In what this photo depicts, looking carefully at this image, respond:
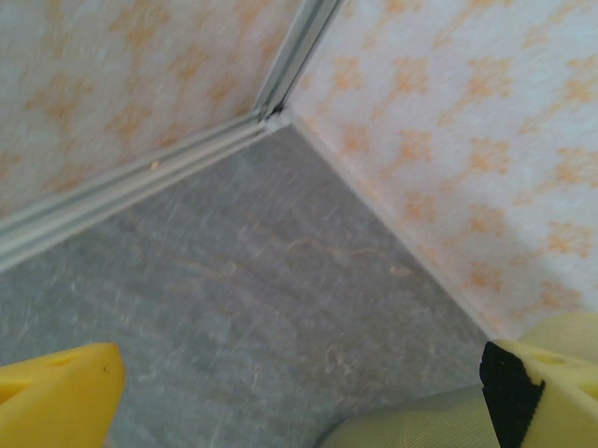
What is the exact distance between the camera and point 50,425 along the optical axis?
2.77 inches

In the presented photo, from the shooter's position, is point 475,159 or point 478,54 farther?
point 475,159

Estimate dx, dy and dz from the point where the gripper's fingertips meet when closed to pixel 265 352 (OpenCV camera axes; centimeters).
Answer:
(-3.1, 9.9, 29.2)

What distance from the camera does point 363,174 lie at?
0.589 meters

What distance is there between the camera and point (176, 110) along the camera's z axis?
450 millimetres

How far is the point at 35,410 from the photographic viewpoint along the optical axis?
67 millimetres

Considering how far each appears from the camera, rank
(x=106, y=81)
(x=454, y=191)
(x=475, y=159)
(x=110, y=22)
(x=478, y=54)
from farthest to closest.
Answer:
(x=454, y=191), (x=475, y=159), (x=478, y=54), (x=106, y=81), (x=110, y=22)

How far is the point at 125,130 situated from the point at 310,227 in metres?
0.251

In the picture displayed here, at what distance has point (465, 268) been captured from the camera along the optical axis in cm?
55.8

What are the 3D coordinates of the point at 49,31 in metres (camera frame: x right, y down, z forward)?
(-0.175, -0.138, 0.260)

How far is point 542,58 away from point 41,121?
0.492 meters

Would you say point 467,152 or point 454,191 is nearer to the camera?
point 467,152

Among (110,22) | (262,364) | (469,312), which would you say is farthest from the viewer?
(469,312)

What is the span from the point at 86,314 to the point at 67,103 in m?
0.190

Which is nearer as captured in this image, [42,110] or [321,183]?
[42,110]

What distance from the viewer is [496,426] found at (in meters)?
0.087

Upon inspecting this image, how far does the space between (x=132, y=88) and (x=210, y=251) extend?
0.611 feet

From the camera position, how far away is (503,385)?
0.274ft

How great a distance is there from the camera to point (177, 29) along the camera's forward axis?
1.133 feet

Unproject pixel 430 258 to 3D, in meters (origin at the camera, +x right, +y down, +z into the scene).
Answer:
(0.214, 0.052, 0.577)

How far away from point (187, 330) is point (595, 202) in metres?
0.470

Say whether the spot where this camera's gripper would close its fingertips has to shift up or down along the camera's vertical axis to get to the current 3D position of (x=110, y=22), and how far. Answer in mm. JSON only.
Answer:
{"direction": "up", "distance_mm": 196}

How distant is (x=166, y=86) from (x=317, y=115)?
25.8cm

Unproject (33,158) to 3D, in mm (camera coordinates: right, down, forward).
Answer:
(-247, -63, 344)

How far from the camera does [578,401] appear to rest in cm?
6.2

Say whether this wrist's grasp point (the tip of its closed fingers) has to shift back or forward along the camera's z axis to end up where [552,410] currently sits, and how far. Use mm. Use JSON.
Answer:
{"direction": "back", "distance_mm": 26}

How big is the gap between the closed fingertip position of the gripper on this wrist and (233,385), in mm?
295
